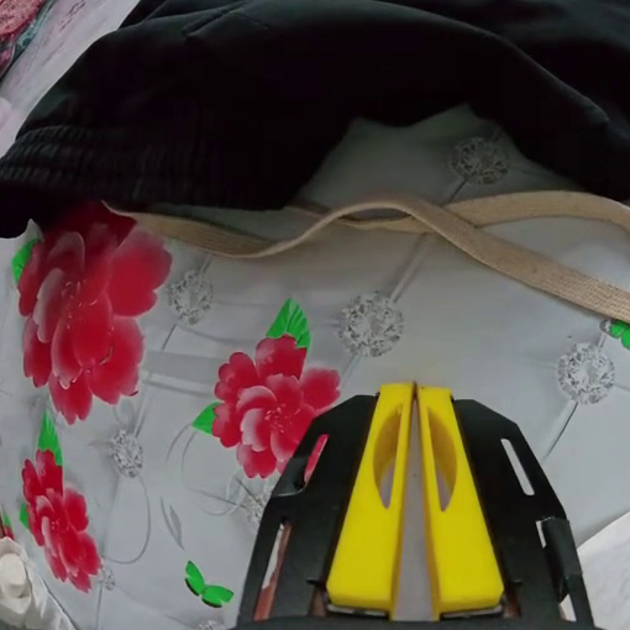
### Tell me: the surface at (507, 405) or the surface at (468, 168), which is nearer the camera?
the surface at (507, 405)

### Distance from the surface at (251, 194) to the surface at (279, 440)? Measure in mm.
roughly 120 millimetres

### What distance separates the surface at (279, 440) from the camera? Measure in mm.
roughly 170 millimetres

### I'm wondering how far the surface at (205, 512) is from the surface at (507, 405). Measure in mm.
roughly 173 millimetres

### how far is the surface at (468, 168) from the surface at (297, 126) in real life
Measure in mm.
roughly 89 millimetres

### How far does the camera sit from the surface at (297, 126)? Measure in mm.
roughly 155 millimetres

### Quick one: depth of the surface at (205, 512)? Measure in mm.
roughly 176 millimetres

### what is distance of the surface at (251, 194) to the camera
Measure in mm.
roughly 169 millimetres

